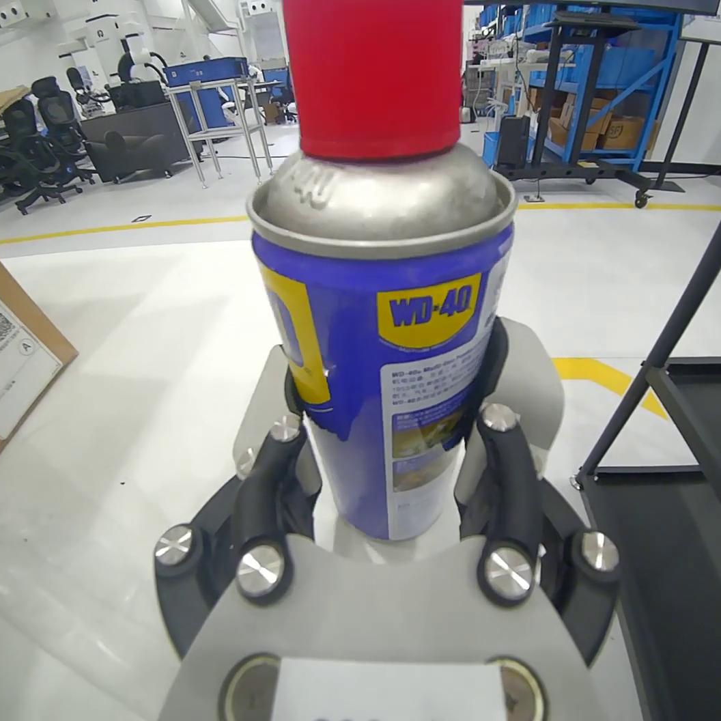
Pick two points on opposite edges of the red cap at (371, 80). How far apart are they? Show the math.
Physical span ≈ 3.4 cm
Endpoints: (293, 80), (459, 80)
Apparent span = 459 - 293 = 166 px
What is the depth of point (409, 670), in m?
0.045
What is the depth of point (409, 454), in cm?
10.1
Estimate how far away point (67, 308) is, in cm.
33.6
